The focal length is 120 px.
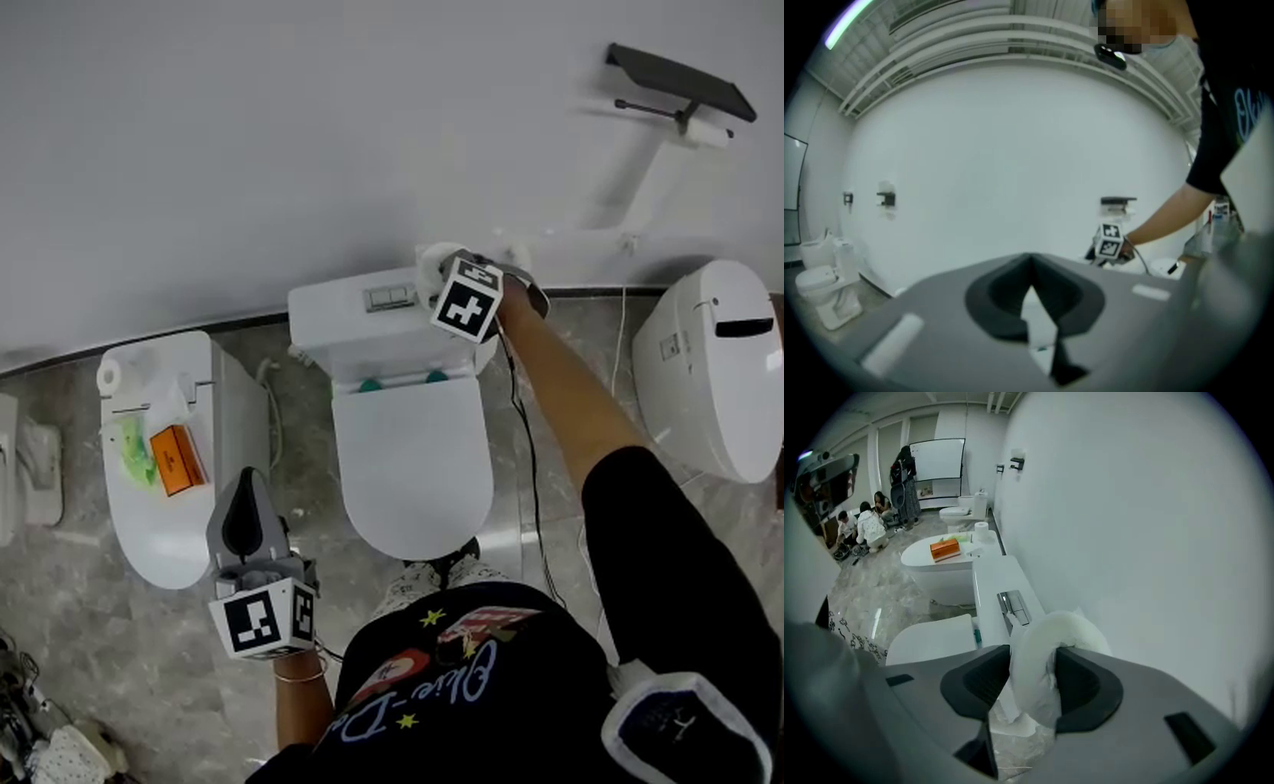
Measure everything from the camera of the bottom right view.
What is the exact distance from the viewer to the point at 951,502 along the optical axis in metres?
2.018

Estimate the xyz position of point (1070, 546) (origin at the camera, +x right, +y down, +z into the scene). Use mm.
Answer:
(162, -170, 443)

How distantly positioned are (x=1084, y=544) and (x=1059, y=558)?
15.3 cm

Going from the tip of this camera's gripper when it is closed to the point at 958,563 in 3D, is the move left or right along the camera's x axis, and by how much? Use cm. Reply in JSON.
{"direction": "left", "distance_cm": 37.1}

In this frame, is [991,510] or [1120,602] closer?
[1120,602]

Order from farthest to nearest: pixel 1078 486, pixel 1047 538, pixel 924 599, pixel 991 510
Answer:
1. pixel 991 510
2. pixel 924 599
3. pixel 1047 538
4. pixel 1078 486

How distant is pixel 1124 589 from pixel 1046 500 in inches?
22.54

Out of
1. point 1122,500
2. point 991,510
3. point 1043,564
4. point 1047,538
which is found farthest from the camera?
point 991,510

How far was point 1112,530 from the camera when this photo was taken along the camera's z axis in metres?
0.271

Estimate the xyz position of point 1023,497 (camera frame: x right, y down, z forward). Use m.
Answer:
(-0.055, -0.727, 0.797)

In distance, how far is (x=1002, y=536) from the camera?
5.032 feet

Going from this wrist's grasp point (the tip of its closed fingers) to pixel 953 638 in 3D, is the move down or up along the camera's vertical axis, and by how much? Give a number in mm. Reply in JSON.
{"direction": "down", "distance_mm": 142}

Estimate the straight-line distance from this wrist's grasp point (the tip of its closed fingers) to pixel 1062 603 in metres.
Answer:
0.454

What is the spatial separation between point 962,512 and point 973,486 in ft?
5.046

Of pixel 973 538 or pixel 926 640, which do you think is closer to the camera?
pixel 926 640

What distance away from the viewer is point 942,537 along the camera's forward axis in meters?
0.643

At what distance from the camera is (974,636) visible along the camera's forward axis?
41.8 centimetres

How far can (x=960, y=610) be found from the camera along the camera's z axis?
32.15 inches

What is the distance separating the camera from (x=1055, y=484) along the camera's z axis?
0.445 meters

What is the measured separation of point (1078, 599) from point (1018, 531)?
82.8 centimetres

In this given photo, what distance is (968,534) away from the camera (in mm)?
729

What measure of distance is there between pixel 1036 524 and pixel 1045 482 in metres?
0.255

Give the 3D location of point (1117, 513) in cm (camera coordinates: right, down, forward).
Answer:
(24.4, -20.7, 24.5)

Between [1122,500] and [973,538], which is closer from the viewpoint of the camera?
[1122,500]

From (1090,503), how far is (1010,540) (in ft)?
3.350

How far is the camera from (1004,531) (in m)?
1.436

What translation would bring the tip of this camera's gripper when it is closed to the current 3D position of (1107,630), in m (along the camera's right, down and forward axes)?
(0.259, 0.085, 0.218)
